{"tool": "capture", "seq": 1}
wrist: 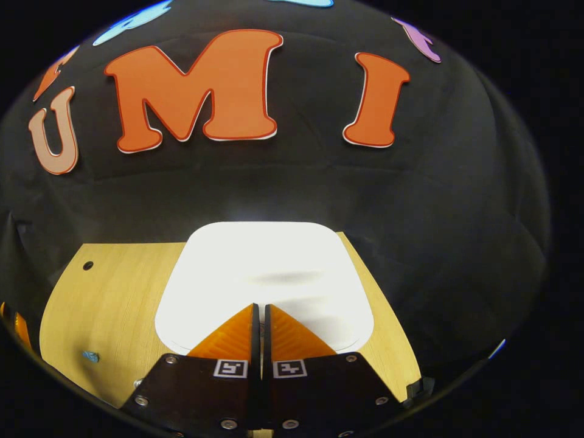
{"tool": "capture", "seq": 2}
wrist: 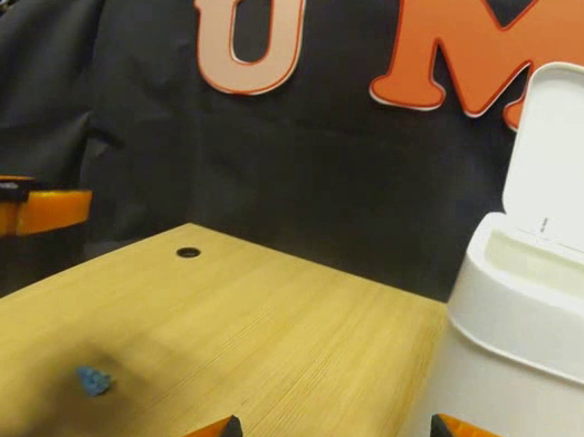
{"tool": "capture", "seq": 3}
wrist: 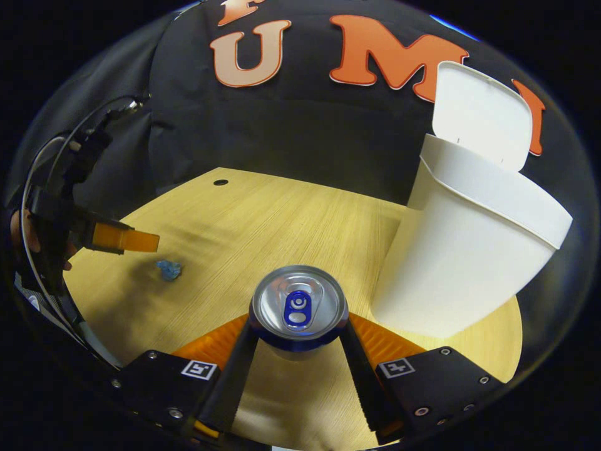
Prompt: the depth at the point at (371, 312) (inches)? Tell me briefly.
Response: I'd say 10.1 in.

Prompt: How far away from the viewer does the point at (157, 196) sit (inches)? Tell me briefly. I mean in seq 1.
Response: 17.5 in from the camera.

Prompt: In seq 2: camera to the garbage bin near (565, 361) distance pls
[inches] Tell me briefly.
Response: 5.1 in.

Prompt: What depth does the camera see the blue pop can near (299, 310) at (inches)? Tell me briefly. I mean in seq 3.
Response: I'd say 4.2 in.

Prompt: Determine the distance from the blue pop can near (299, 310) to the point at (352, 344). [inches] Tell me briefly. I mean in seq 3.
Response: About 1.6 in.

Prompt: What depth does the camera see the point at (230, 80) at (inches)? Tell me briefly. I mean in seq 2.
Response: The depth is 27.9 in.

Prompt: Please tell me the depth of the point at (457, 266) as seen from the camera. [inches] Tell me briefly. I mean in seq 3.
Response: It's about 5.7 in away.

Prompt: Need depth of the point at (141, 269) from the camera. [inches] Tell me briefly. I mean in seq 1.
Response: Around 16.5 in.

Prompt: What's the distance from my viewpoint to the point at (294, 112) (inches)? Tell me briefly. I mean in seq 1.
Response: The point at (294, 112) sits about 14.5 in away.

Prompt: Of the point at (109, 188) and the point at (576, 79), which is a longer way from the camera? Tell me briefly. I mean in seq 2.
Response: The farther one is the point at (109, 188).

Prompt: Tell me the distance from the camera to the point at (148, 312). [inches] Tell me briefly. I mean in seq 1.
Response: It's about 12.4 in away.

